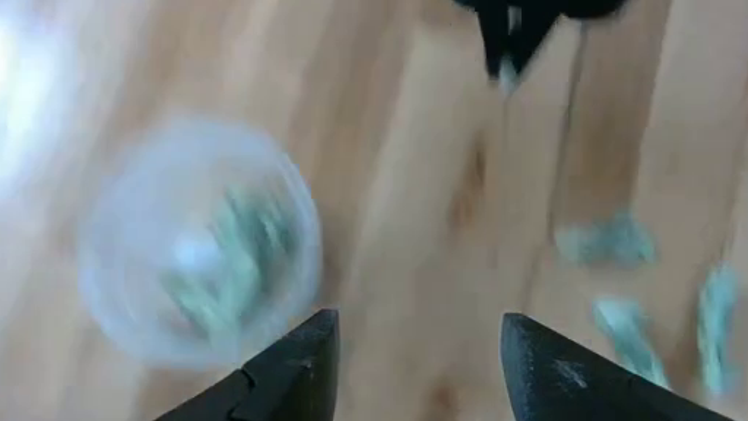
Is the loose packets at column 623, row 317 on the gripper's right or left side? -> right
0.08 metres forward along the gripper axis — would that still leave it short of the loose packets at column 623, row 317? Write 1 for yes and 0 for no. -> 1
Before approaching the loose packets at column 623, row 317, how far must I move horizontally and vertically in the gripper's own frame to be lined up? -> 0.106 metres right, then 0.052 metres down
